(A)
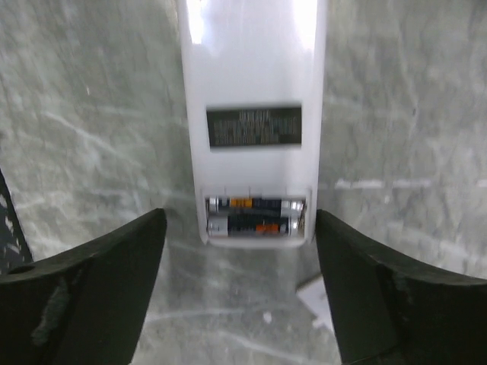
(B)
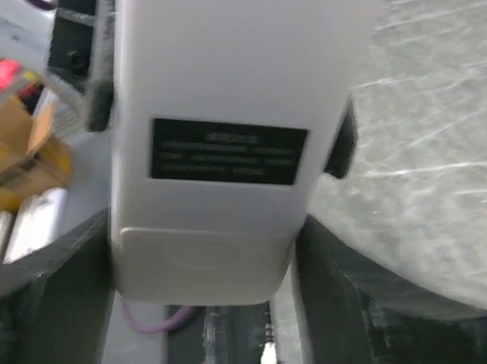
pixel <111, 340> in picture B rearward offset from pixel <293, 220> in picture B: 36.0 cm
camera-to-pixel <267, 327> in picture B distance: 40.3 cm
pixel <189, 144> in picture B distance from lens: 10.3 cm
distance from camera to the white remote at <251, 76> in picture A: 11.1 cm
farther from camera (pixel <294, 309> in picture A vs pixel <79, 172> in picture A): pixel <294, 309> in picture A
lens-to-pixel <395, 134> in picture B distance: 46.0 cm
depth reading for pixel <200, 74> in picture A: 11.2 cm
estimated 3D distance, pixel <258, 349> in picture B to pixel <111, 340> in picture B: 18.3 cm
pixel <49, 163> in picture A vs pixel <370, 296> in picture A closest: pixel <370, 296> in picture A
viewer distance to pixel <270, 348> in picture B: 38.9 cm
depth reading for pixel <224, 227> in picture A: 13.9 cm
